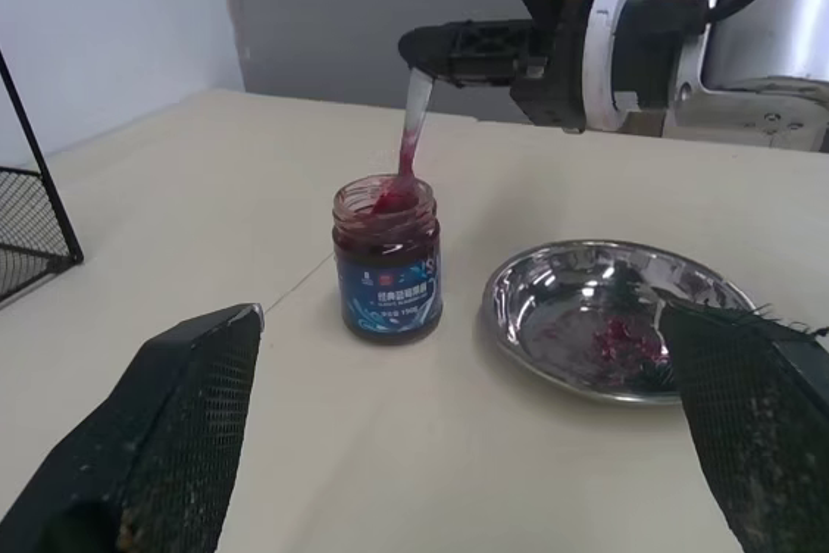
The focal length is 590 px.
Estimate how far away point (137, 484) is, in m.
0.058
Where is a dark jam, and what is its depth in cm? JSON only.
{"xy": [387, 244], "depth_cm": 28.6}
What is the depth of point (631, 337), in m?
0.315
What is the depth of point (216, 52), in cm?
79.0
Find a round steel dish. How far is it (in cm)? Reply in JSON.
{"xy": [572, 305], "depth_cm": 33.9}
